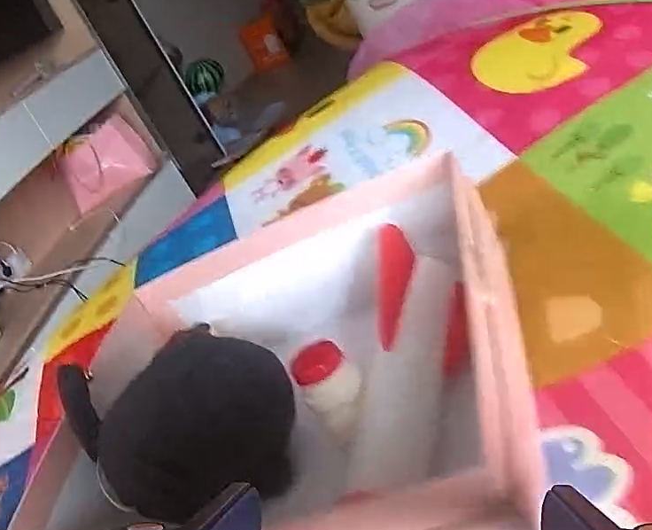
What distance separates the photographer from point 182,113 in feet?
8.688

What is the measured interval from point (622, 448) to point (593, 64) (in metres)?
0.316

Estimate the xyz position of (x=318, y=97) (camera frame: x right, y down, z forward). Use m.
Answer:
(-0.043, -0.755, 2.913)

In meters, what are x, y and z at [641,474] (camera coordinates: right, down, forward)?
(0.107, 0.070, 0.198)

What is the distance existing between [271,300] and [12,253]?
188.9cm

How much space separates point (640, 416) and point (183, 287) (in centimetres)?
23.2

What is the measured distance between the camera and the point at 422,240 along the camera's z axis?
307 millimetres

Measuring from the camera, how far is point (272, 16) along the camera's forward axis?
14.110 feet

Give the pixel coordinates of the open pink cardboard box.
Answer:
(505, 363)

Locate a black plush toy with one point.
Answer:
[198,420]

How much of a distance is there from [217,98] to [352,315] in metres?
2.866

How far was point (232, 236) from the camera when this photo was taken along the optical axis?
1.700 feet

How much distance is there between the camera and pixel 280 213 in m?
0.509

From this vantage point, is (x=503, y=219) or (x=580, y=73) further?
(x=580, y=73)

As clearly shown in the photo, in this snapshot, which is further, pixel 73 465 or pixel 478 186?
pixel 478 186

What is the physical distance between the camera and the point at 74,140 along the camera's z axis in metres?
2.107

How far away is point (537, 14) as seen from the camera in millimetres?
536

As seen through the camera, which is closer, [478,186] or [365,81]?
[478,186]

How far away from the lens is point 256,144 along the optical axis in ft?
8.770
